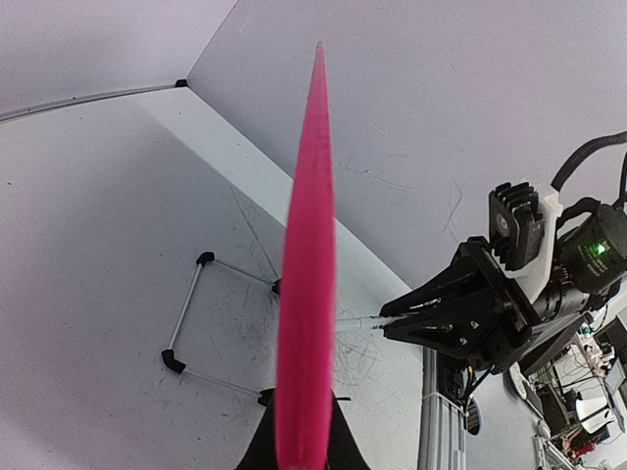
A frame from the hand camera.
Give the depth of point x=44, y=131 relative to the camera. Answer in cm. about 32.7 centimeters
Would you say point x=83, y=316 sits under 10 centimeters away from the camera? Answer yes or no. no
which is nearer, point x=140, y=85 or point x=183, y=207 point x=183, y=207
Tell me: point x=397, y=305 or point x=120, y=98, which is nearer the camera? point x=397, y=305
